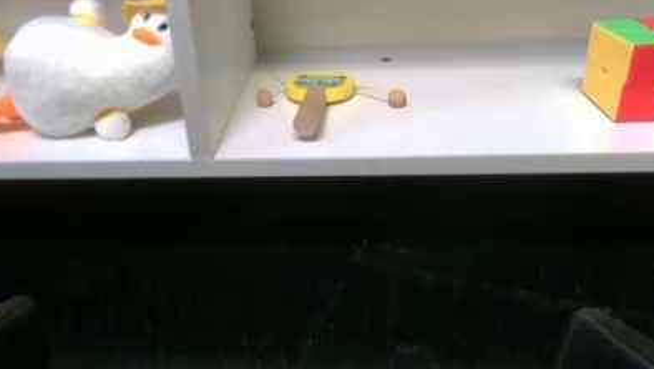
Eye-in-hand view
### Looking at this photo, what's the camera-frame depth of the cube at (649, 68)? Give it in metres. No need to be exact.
0.31

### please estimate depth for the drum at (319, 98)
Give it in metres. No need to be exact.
0.36

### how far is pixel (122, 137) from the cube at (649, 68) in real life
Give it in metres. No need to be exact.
0.32

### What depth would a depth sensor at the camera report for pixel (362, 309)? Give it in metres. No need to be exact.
0.33

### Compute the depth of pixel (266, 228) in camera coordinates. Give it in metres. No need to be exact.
0.41

